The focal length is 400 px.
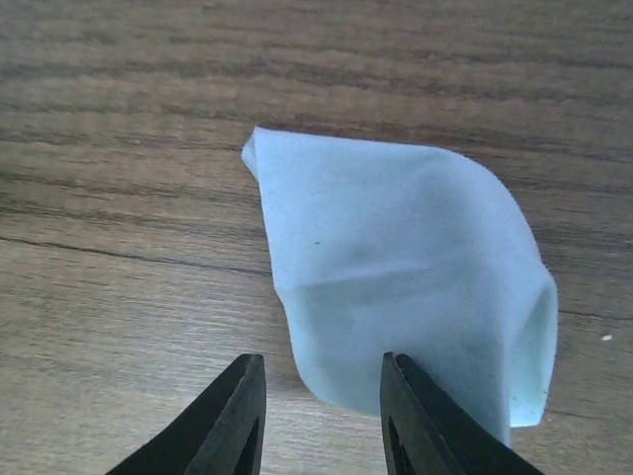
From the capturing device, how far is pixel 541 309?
3.68 inches

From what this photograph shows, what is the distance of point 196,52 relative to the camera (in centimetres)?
11.7

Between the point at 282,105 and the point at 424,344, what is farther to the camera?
the point at 282,105

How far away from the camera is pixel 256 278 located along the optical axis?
121 mm

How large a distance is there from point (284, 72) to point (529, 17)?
0.070 m

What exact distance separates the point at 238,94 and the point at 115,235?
0.058 m

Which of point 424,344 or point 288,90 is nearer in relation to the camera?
point 424,344

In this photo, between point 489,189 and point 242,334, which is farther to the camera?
point 242,334

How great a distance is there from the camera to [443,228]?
3.91 inches

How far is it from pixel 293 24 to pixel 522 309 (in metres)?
0.098

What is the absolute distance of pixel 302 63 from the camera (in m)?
0.115

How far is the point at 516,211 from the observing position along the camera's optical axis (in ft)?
0.333

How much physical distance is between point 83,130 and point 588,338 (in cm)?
16.5

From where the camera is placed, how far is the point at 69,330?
0.128 meters

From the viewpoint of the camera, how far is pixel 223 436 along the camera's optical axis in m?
0.065

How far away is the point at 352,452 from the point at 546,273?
0.259 ft

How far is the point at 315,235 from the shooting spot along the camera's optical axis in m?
0.112

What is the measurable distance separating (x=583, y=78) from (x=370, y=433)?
4.75 inches

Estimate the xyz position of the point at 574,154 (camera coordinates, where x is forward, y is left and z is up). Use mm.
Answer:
(110, -73, 23)

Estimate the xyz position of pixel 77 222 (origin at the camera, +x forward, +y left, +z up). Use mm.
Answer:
(125, 76, 5)

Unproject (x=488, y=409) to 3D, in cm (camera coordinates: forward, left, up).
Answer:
(8.4, -3.7, -3.7)
